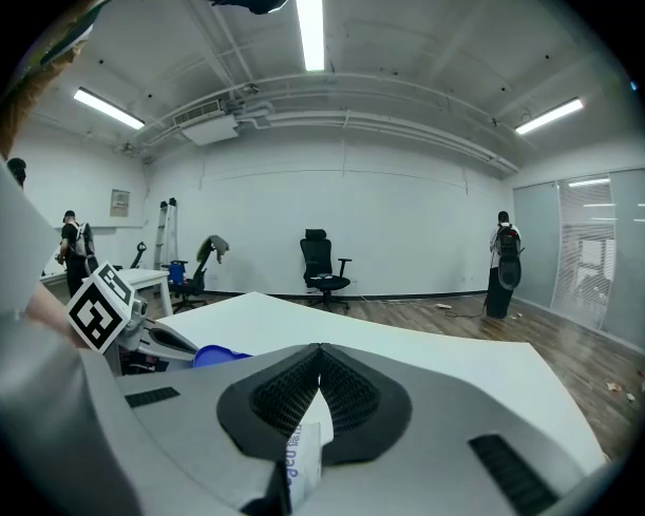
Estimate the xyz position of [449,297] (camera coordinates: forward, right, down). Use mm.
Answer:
(2477, 2379, 712)

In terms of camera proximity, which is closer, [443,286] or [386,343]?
[386,343]

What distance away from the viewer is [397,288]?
2509 millimetres

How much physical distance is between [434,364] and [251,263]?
103.35 inches

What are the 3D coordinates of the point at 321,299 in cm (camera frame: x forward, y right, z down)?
(244.4, -1.6, 64.6)

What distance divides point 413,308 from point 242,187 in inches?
130.10

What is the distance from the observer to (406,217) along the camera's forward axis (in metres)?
2.365

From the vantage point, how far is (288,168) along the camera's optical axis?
2.293 meters

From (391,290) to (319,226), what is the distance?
1.582 meters

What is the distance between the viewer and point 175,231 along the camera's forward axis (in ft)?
7.848

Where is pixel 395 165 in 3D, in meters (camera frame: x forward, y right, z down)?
(2.272, 1.181, -1.522)

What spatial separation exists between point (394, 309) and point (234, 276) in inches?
102.79

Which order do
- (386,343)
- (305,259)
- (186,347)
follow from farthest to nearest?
(305,259) > (386,343) > (186,347)

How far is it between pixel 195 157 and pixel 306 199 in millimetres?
2373

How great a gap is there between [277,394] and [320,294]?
8.220 ft

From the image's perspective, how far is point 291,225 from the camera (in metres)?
2.396

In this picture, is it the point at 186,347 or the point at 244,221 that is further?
the point at 244,221

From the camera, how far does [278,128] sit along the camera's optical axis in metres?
2.208

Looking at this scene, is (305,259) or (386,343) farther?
(305,259)

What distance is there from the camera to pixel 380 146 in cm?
224.0

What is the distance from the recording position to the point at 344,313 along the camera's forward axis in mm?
2078

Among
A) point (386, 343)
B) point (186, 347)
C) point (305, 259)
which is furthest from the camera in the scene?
point (305, 259)

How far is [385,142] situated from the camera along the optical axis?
2.232 meters
